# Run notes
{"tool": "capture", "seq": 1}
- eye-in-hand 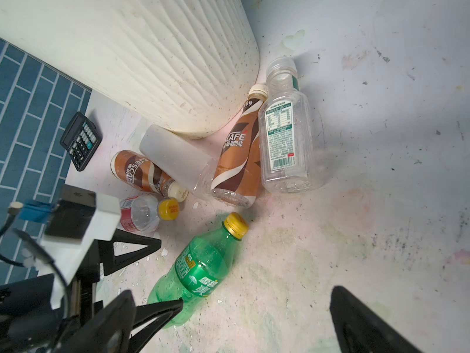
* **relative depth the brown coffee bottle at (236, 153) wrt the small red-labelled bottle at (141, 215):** -7.3 cm
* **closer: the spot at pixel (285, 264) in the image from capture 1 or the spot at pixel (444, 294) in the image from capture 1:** the spot at pixel (444, 294) in the image from capture 1
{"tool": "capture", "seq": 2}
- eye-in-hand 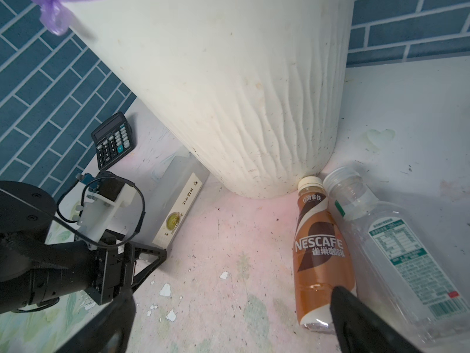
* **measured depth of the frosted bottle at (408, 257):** 16.9 cm
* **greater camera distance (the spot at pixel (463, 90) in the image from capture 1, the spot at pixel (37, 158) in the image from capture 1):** the spot at pixel (37, 158) in the image from capture 1
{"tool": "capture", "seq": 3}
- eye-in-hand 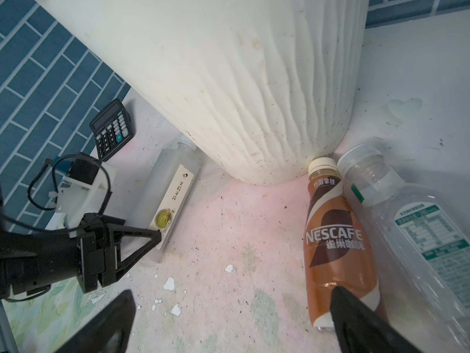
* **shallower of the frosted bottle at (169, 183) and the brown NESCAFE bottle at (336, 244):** the brown NESCAFE bottle
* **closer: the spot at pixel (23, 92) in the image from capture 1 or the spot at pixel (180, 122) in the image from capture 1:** the spot at pixel (180, 122) in the image from capture 1
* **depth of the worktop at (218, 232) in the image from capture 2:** 31.6 cm
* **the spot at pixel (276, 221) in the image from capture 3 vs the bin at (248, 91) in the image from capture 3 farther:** the spot at pixel (276, 221) in the image from capture 3
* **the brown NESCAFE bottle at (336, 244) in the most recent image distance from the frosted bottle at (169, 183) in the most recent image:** 23.4 cm
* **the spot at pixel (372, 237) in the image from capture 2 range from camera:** 18.7 cm
